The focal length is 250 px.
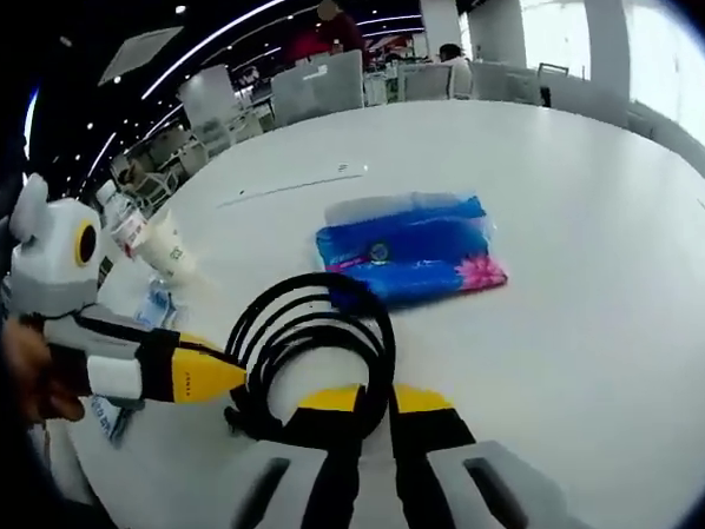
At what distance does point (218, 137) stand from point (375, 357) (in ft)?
11.81

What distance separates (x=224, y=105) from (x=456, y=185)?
5190 millimetres

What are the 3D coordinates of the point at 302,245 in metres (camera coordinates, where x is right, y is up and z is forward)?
(-0.054, 0.020, 0.265)

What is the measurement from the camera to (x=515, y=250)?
0.19 m

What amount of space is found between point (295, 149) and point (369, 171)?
30.3 centimetres

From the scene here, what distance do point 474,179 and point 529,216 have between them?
9.5cm

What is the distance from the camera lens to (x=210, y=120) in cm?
259.9

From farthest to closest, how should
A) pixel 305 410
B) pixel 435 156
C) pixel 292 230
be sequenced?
pixel 435 156, pixel 292 230, pixel 305 410

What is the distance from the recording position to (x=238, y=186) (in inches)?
18.90

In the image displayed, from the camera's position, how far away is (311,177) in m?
0.40

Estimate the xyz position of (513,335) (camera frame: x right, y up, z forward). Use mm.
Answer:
(109, -48, 140)

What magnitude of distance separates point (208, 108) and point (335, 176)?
5275 millimetres

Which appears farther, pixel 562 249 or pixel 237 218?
pixel 237 218

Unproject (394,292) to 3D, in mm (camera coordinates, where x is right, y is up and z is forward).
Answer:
(30, -20, 174)

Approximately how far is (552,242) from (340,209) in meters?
0.24

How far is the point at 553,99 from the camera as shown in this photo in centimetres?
72.2

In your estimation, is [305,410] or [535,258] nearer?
[305,410]

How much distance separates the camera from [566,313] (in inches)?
5.27

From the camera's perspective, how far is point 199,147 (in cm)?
303.2

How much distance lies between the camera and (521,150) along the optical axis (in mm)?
328

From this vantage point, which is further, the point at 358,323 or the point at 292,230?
the point at 292,230

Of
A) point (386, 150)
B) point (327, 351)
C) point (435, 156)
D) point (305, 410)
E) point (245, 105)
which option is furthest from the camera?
point (245, 105)

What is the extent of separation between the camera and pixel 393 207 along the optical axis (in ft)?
0.61
